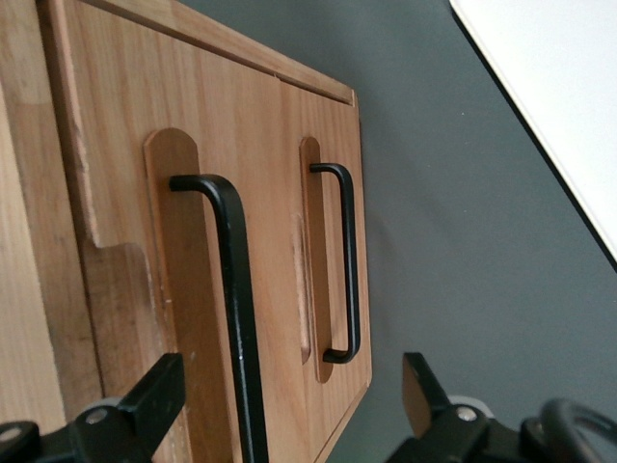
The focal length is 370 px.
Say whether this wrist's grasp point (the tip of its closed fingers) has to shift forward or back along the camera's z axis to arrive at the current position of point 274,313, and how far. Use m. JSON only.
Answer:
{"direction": "forward", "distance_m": 0.097}

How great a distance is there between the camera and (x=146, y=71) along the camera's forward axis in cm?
15.6

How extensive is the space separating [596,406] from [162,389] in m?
0.412

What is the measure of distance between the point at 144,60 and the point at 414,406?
169 millimetres

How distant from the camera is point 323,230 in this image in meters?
0.320

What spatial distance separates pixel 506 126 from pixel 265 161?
0.243 metres

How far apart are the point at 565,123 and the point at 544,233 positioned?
0.100m

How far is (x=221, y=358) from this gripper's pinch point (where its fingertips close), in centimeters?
5.7

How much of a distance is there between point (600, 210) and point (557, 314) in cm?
10.5

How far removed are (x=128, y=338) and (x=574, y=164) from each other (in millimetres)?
367

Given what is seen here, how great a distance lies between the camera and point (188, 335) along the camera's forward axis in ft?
0.569

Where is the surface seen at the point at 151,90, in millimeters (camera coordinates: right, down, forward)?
(-70, -61, 159)

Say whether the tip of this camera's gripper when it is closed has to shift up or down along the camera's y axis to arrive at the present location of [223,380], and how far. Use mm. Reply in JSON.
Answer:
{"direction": "down", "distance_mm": 25}

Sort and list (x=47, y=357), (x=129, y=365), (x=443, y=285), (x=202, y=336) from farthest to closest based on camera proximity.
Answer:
(x=443, y=285), (x=202, y=336), (x=129, y=365), (x=47, y=357)

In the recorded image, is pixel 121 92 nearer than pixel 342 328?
Yes

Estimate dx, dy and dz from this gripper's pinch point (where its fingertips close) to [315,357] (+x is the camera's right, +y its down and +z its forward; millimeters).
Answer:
(12, 52, 156)

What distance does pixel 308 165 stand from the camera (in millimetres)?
293

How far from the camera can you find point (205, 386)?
18.5cm

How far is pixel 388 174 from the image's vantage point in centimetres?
40.6

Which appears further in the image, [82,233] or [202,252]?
[202,252]

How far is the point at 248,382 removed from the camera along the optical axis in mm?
168

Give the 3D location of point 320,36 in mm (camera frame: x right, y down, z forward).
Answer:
(8, -218, 411)

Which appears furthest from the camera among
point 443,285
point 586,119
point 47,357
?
point 443,285

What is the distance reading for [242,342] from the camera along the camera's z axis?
0.537ft

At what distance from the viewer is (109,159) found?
0.141 metres

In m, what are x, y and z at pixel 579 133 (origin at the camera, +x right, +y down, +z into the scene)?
(0.232, -0.085, 0.319)

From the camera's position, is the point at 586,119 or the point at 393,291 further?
the point at 393,291
